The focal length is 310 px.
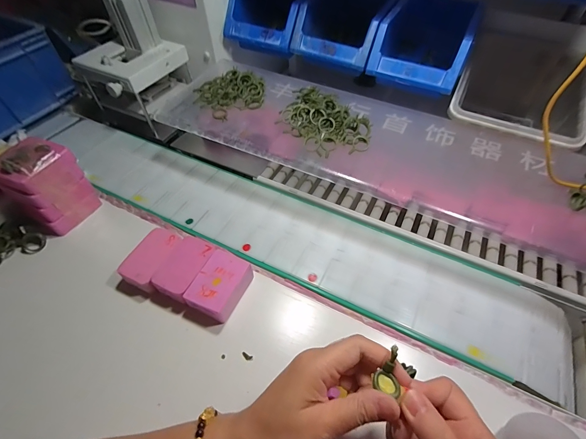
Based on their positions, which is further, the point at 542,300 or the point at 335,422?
the point at 542,300

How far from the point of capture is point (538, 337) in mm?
325

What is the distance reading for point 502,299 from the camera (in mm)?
351

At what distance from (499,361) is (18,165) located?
22.62 inches

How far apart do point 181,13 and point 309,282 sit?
19.94 inches

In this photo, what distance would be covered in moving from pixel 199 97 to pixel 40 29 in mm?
337

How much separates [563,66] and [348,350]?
1.805ft

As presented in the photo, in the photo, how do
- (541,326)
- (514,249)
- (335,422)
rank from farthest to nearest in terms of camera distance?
(514,249) → (541,326) → (335,422)

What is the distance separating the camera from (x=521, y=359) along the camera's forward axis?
311 millimetres

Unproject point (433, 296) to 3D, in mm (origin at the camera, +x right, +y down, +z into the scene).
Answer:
(167, 91, 354)

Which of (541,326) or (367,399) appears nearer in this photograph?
(367,399)

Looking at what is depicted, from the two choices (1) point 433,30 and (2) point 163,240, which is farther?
(1) point 433,30

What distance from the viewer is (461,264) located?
1.257 feet

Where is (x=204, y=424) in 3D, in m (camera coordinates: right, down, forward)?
(-0.065, 0.153, 0.233)

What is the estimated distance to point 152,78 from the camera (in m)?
0.51

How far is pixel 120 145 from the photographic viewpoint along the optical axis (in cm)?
53.7

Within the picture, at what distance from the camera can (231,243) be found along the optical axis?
1.347 feet

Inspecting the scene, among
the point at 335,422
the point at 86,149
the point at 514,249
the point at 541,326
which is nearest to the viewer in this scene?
the point at 335,422

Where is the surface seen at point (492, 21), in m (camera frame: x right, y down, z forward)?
(0.320, -0.317, 0.473)

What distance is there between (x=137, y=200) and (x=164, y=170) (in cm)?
7.2

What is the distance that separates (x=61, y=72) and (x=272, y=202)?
0.49 meters

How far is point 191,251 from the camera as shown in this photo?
0.37m

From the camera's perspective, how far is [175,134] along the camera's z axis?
0.57m
